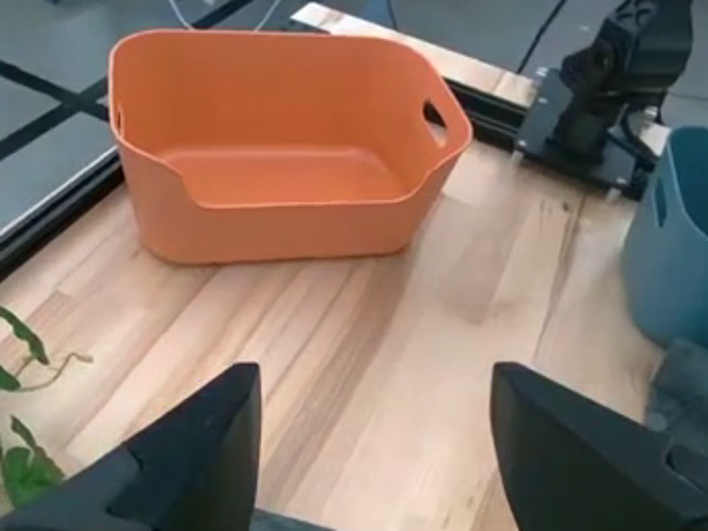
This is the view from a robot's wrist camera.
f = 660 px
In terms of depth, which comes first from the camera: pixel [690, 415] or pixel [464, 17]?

pixel [690, 415]

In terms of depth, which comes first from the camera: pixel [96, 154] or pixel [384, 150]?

pixel [384, 150]

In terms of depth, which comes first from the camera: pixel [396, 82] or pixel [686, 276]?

pixel [686, 276]

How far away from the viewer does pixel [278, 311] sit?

519 mm

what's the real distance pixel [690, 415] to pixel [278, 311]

318 mm

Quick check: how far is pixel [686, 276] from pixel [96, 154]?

1900 mm

